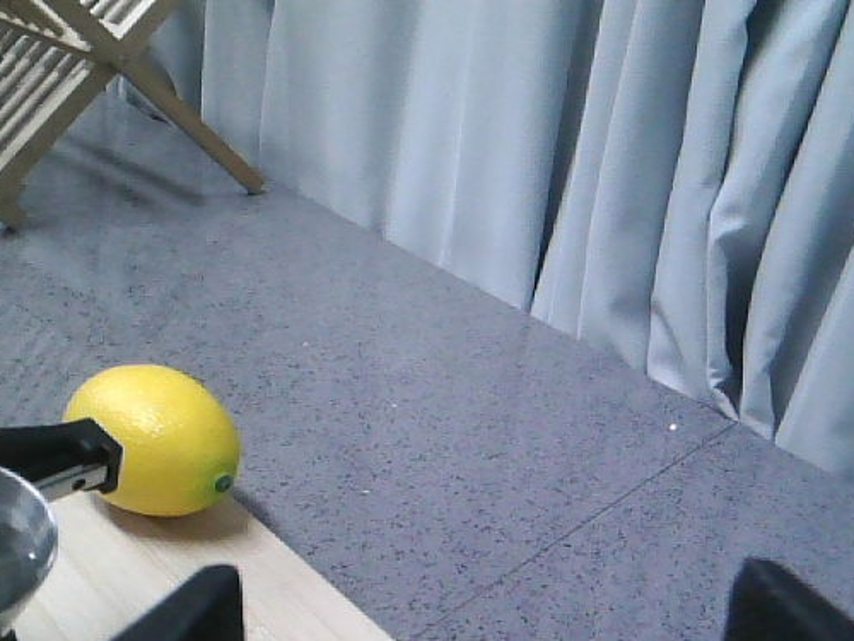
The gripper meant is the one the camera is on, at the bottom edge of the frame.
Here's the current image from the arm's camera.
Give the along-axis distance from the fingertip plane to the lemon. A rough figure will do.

0.23 m

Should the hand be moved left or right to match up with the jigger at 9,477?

left

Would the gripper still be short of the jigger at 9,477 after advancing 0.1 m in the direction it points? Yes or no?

no

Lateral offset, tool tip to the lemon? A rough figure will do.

0.14 m to the left

